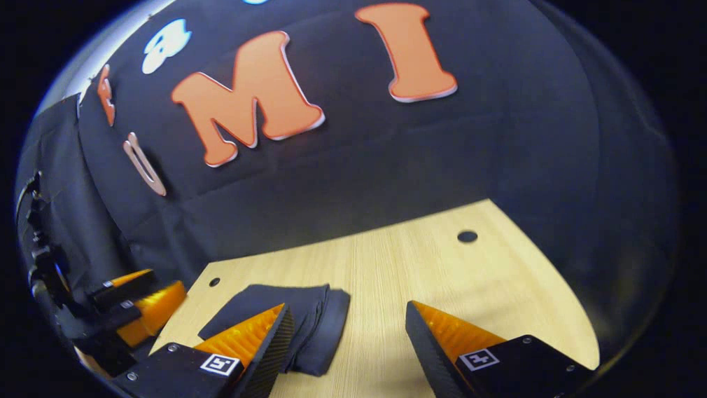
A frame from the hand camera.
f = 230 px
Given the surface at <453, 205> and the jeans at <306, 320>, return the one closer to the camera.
That would be the jeans at <306, 320>.

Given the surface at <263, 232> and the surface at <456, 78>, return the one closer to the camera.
That would be the surface at <456, 78>.

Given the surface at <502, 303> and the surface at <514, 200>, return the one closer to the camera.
That would be the surface at <502, 303>.

